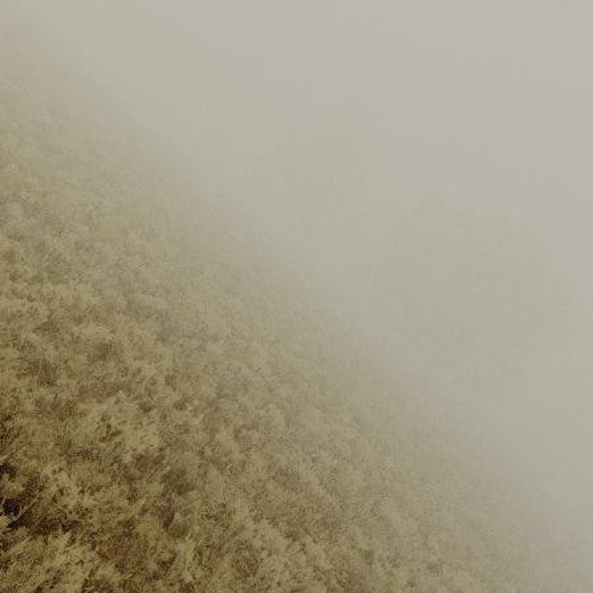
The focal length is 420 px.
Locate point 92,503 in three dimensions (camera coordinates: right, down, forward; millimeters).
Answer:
(-2059, 2058, 4240)

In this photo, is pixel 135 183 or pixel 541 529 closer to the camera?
pixel 135 183

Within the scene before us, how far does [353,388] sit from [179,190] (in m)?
13.7

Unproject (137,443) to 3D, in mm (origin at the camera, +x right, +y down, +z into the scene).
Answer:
(-2031, 1845, 5356)

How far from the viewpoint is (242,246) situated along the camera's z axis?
73.3ft

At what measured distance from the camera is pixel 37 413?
5.18 meters

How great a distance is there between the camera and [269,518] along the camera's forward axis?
7.12 m

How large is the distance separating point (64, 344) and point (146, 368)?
1323 mm

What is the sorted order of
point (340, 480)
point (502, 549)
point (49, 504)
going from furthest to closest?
1. point (502, 549)
2. point (340, 480)
3. point (49, 504)

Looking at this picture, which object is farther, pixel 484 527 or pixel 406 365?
pixel 406 365

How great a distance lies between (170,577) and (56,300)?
167 inches

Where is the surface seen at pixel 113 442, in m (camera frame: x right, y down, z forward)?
(-2.29, 1.80, 5.25)

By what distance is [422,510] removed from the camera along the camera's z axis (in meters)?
12.2

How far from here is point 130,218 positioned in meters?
12.7

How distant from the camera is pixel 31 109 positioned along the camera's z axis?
12743 mm

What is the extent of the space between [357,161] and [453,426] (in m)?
34.4

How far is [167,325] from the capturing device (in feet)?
29.2

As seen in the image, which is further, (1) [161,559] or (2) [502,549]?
(2) [502,549]

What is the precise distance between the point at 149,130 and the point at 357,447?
27220 millimetres

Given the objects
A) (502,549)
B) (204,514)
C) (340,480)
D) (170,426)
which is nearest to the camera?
(204,514)
